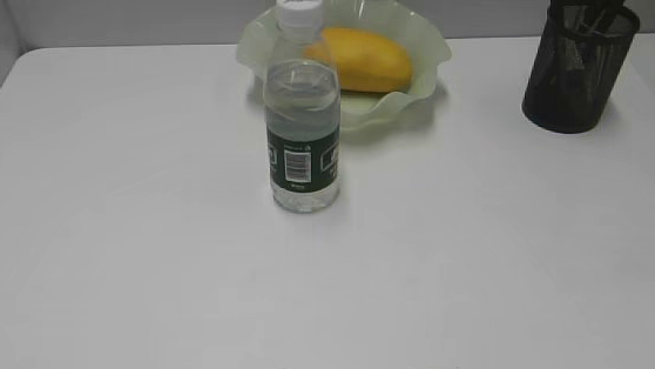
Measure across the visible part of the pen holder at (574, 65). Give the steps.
Real size ≈ 7.4 cm
Edges: (537, 52), (617, 74)
Size in pixels = √((617 − 537)² + (74 − 52)²) = 83 px
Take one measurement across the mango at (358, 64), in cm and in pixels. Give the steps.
Real size ≈ 6.0 cm
Edges: (357, 92), (361, 31)
Size in pixels = √((361 − 357)² + (92 − 31)²) = 61 px
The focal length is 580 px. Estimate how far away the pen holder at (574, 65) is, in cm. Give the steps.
Depth = focal length × real size / size in pixels = 580 × 7.4 / 83 = 51.7 cm
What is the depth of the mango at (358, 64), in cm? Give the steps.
Depth = focal length × real size / size in pixels = 580 × 6.0 / 61 = 57.0 cm
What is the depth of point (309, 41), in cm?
40.4
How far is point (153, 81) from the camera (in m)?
0.64
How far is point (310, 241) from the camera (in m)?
0.48
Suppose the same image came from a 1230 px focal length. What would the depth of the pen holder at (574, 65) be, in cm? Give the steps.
Depth = focal length × real size / size in pixels = 1230 × 7.4 / 83 = 109.7 cm
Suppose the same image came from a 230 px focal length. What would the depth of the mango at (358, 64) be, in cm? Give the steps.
Depth = focal length × real size / size in pixels = 230 × 6.0 / 61 = 22.6 cm
